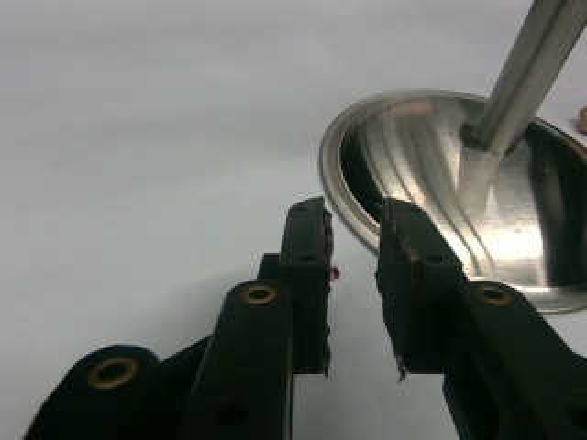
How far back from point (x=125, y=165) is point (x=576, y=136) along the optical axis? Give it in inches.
1.5 in
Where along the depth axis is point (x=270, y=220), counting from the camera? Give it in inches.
6.2 in
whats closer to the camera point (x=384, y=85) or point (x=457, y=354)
point (x=457, y=354)
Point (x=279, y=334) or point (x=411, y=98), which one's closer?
point (x=279, y=334)
